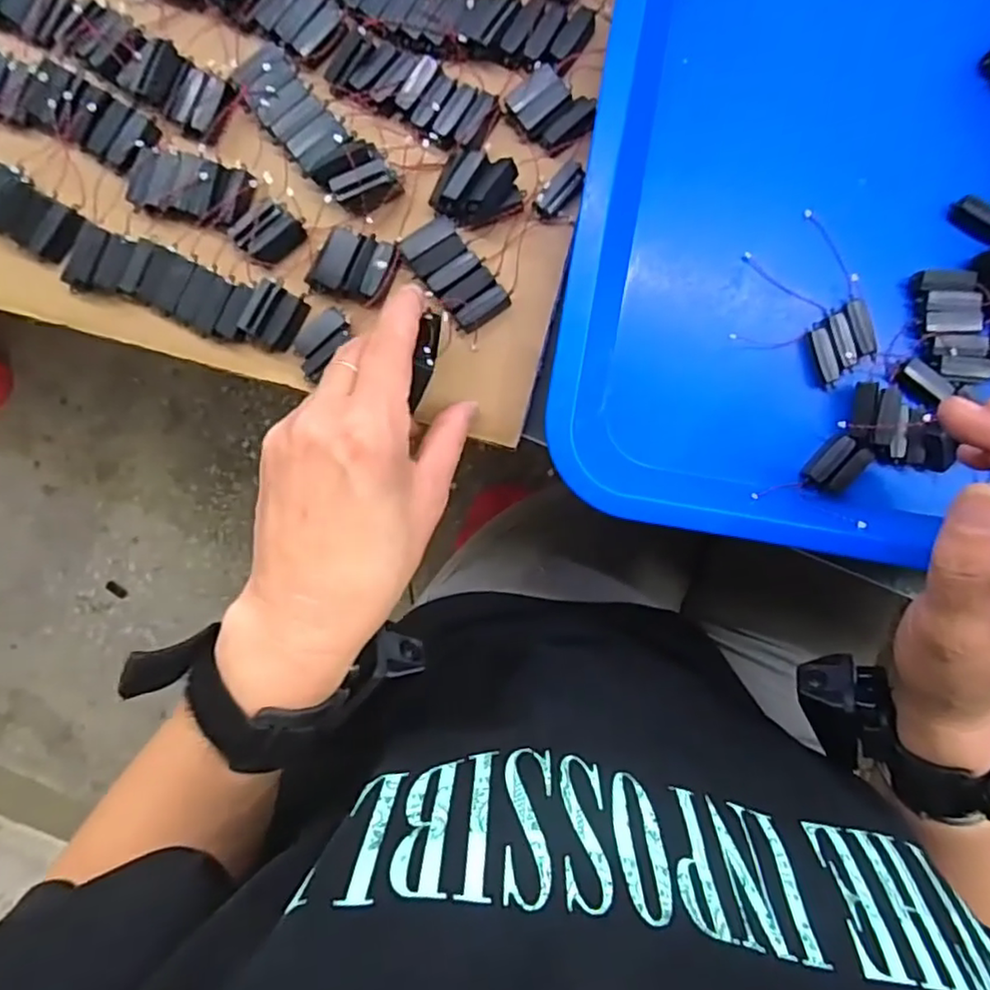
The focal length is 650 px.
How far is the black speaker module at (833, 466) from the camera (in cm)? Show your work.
Edges: (857, 438), (810, 488)
True size ≈ 3.4 cm
Apparent size = √((857 - 810)² + (488 - 438)²) = 69 px
Distance from the camera = focal length × true size / apparent size = 650 × 3.4 / 69 = 32.0 cm
